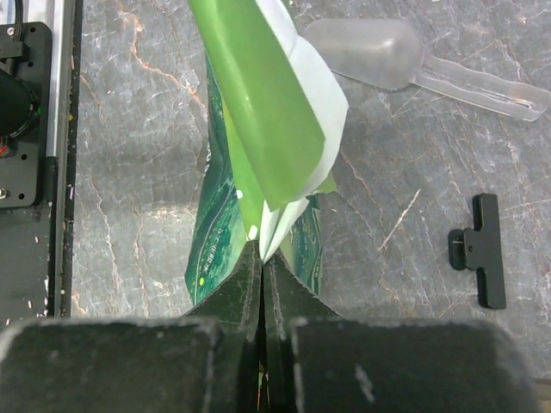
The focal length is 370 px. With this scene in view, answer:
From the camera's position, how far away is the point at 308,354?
0.033 metres

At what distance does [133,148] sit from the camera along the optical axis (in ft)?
1.207

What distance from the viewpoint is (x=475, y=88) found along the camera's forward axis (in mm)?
343

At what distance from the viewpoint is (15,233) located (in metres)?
0.356

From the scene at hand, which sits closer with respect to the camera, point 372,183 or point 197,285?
point 197,285

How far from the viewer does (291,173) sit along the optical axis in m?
0.109

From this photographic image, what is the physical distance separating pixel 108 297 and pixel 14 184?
146mm

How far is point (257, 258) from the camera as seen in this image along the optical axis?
0.124 m

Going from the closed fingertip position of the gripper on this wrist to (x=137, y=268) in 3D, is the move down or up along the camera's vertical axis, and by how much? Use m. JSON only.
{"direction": "down", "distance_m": 0.041}

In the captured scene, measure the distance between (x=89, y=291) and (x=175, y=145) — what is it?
161mm

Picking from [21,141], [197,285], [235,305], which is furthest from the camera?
[21,141]

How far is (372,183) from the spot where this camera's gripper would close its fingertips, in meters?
0.226

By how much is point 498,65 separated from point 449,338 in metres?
0.415

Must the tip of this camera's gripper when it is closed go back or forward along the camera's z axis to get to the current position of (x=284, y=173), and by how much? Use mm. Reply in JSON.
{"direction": "back", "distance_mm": 40}

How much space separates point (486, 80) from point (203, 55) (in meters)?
0.274

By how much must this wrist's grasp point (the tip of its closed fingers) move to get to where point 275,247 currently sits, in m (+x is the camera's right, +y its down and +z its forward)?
(0.005, -0.004, -0.024)

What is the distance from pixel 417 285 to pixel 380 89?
0.622 feet

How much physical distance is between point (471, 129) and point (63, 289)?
16.47 inches

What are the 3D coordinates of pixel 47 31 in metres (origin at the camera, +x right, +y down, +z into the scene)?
(-0.243, -0.187, 0.387)

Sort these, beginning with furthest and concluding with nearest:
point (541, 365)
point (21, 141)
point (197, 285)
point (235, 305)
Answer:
1. point (21, 141)
2. point (541, 365)
3. point (197, 285)
4. point (235, 305)

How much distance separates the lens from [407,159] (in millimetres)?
352

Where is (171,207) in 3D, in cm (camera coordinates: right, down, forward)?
(-10.0, 0.1, 35.6)

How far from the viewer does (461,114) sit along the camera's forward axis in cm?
35.8

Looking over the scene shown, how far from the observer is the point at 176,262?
1.137 feet

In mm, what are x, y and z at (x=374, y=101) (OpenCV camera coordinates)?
(97, -102, 364)

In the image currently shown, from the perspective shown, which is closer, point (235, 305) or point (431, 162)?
point (235, 305)
